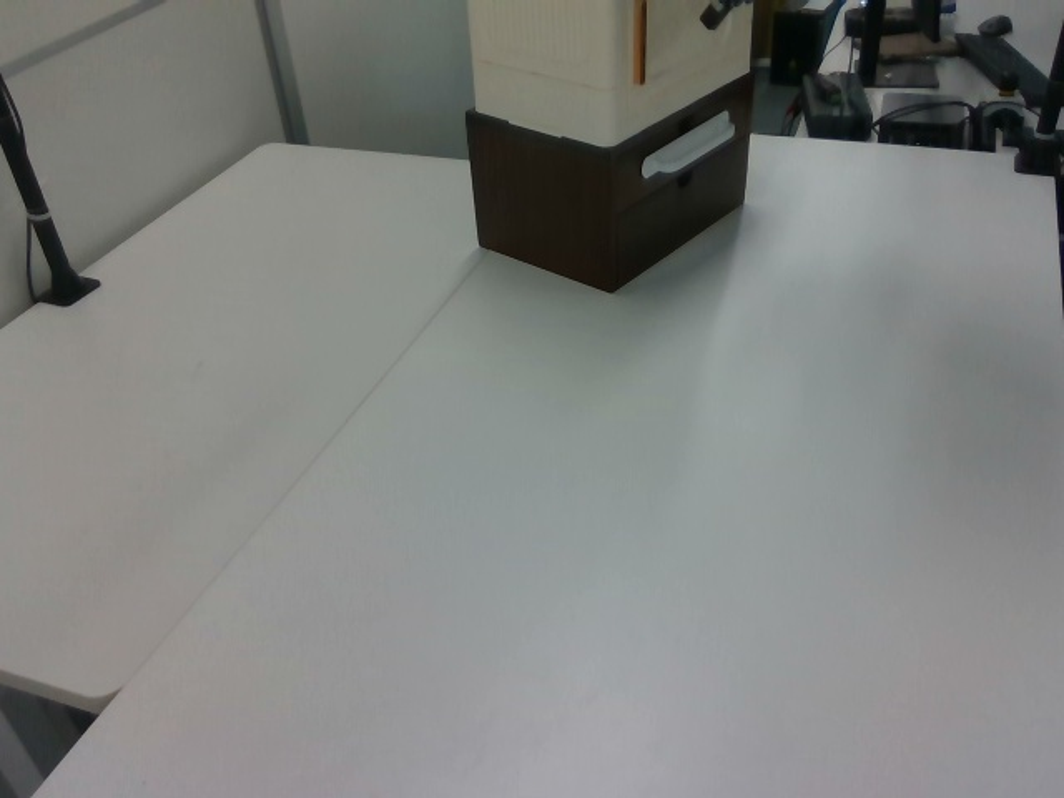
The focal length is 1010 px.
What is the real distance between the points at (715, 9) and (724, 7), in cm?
1.0
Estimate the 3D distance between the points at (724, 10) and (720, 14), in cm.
0.6
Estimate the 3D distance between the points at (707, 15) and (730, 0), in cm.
3.6
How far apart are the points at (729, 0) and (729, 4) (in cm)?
0.7
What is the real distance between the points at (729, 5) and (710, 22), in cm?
3.0
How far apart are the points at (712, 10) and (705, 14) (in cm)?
1.0
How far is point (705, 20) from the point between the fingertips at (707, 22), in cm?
0.7
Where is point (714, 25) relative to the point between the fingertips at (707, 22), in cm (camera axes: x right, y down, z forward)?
0.7, 0.6, -0.6
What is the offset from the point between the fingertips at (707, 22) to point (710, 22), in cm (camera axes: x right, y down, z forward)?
0.2, 0.4, -1.1
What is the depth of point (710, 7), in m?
1.240
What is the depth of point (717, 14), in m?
1.244
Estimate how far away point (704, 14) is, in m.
1.249
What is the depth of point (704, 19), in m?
1.258
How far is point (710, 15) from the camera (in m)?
1.243
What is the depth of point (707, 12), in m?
1.247
